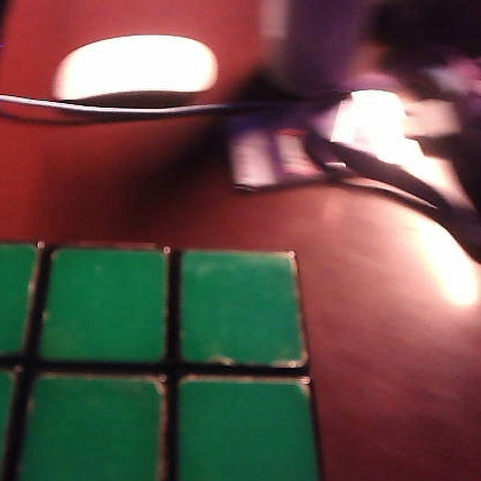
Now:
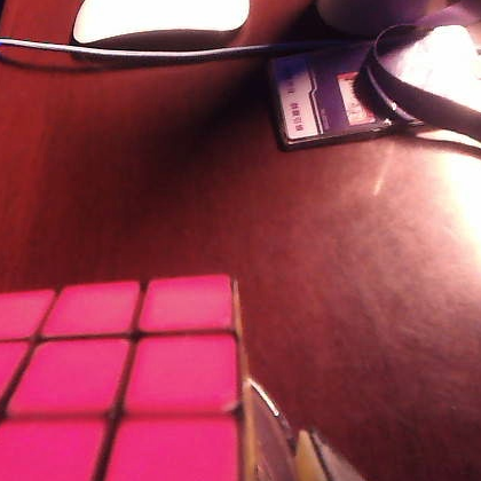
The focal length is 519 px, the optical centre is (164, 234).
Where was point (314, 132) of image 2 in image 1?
[266, 178]
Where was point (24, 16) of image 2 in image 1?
[13, 75]
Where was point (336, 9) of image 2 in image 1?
[282, 75]
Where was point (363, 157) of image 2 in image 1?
[304, 200]
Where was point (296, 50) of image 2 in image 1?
[251, 109]
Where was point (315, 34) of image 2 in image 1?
[267, 95]
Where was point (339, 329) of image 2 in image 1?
hidden
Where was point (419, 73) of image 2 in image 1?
[351, 130]
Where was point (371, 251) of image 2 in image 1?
[310, 279]
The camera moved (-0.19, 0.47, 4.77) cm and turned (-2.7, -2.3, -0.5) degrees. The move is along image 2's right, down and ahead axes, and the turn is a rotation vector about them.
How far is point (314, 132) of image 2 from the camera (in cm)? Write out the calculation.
Same point in image 1: (266, 178)
Lens distortion: small
Corrected for the turn = (266, 178) rotated by (2.7, 2.3, 0.5) degrees = (289, 154)
Shift in x = 289 - 314 = -25 px
Pixels from centre = 289 - 164 = 125 px
Depth = (focal length × move right - pixels from centre × move ahead) / shift = (519 × (-0.19) - 125 × 4.77) / (-25) = (-98.61 - 596.25) / (-25) = -694.86 / (-25) = 27.8 cm
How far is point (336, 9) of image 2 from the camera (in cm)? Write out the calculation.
Same point in image 1: (282, 75)
Lens distortion: small
Corrected for the turn = (282, 75) rotated by (2.7, 2.3, 0.5) degrees = (308, 47)
Shift in y = 47 - 9 = 38 px
Pixels from centre = 47 - 234 = -187 px
Depth = (focal length × move down - pixels from centre × move ahead) / shift = (519 × 0.47 - (-187) × 4.77) / 38 = (243.93 - (-891.99)) / 38 = 1135.92 / 38 = 29.9 cm
